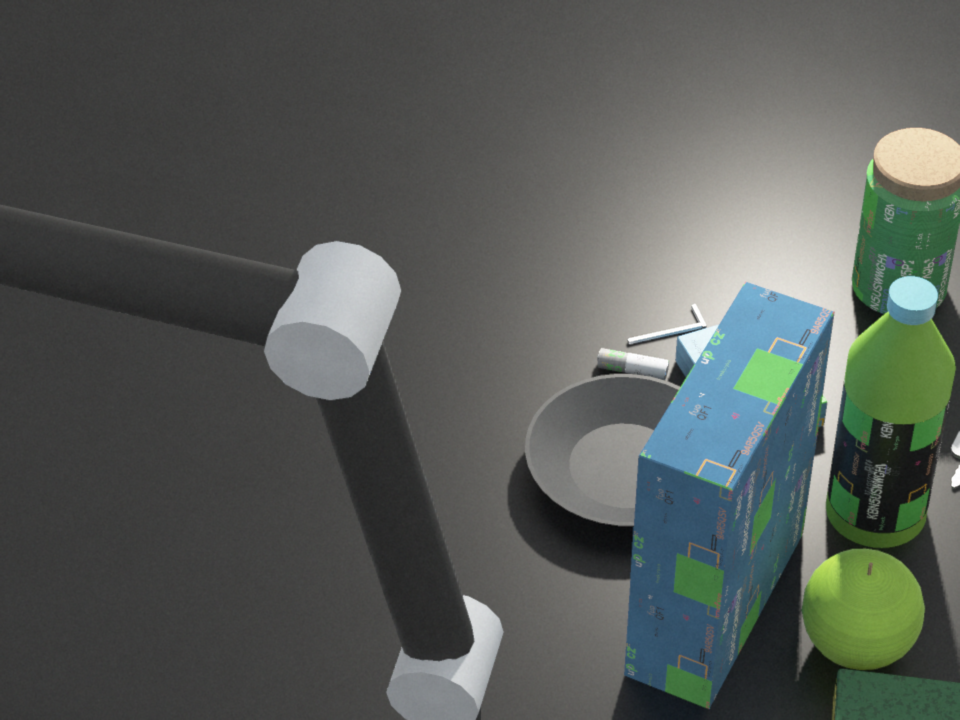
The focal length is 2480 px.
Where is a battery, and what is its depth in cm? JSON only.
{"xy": [632, 363], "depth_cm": 178.1}
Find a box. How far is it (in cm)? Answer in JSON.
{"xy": [725, 492], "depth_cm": 143.6}
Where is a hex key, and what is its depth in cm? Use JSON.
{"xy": [673, 331], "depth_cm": 181.5}
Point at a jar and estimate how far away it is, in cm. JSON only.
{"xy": [908, 215], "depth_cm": 175.0}
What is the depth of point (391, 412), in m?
1.290
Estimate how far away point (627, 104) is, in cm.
199.7
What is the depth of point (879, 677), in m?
1.566
